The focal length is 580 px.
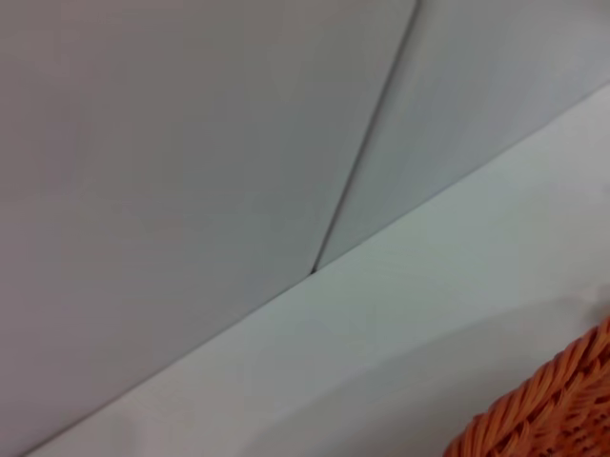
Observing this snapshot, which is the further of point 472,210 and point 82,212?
point 472,210

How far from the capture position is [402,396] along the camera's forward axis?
0.34 m

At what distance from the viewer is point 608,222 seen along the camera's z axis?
477 millimetres

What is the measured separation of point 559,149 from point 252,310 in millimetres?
341

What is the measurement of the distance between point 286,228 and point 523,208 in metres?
0.25

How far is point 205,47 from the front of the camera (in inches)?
6.89

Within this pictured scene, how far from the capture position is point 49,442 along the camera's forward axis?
0.933ft

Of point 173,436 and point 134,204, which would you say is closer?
point 134,204

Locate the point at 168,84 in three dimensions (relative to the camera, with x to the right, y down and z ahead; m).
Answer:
(-0.039, -0.044, 0.175)

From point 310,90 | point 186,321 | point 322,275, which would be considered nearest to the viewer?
point 310,90

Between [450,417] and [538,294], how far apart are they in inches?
4.99

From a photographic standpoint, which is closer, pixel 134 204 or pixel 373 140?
pixel 134 204

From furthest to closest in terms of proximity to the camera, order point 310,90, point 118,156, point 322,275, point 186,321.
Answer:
1. point 322,275
2. point 186,321
3. point 310,90
4. point 118,156

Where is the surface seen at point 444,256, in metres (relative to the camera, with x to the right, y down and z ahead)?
(0.104, 0.018, 0.415)

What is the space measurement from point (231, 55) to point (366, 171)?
0.15 meters

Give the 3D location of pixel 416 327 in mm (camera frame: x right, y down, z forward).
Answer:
(75, 62, 371)

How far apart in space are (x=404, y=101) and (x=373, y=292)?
136 millimetres

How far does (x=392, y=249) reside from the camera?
1.344 ft

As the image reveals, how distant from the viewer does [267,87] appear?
0.21 metres

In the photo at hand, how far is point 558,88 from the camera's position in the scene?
491mm

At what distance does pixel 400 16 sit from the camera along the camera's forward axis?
240mm

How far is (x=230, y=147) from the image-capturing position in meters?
0.22

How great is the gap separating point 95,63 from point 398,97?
6.80 inches
